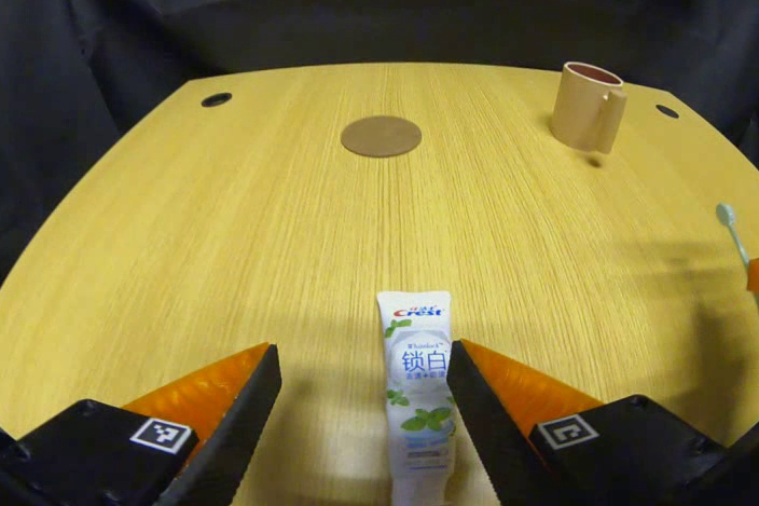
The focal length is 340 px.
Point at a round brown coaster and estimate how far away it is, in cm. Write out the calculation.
Position in the image: (381, 136)
Edge pixels: (340, 136), (422, 136)
Apparent size = 422 - 340 = 82 px
Actual size ~ 8.2 cm
Depth = focal length * actual size / apparent size = 340 * 8.2 / 82 = 34.0 cm
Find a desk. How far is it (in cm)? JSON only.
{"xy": [285, 226], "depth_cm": 25.0}
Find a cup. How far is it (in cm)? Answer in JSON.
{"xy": [587, 105], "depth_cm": 27.2}
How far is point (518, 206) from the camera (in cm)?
25.2
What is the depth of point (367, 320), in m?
0.189
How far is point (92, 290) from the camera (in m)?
0.201
